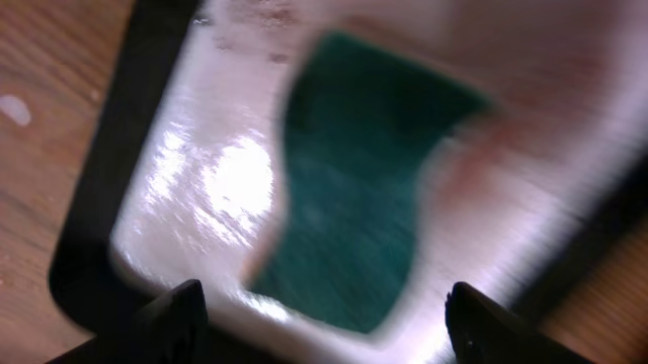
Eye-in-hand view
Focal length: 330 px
Which is closer: point column 361, row 150, point column 1, row 195?
point column 361, row 150

Distance of the green sponge seen at column 360, row 202 from camera < 10 in?
yes

At what distance from the camera does point column 159, row 245 appear, in inches?
6.4 in

Where along the depth axis is point column 505, row 291, counting from the camera, in inches?
6.3 in

Camera-to-point column 128, row 252 range, in inches?
6.4 in

how much deeper in the frame is point column 235, row 199 than point column 191, row 284
Use inches.
2.6 in

